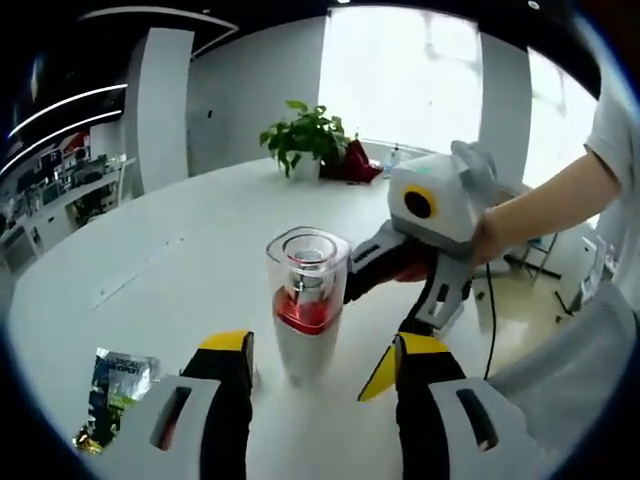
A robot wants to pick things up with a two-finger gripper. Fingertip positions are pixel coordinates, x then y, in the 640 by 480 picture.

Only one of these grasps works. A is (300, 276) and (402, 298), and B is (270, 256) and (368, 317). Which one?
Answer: B

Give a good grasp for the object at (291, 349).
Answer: [[252, 287], [362, 291]]

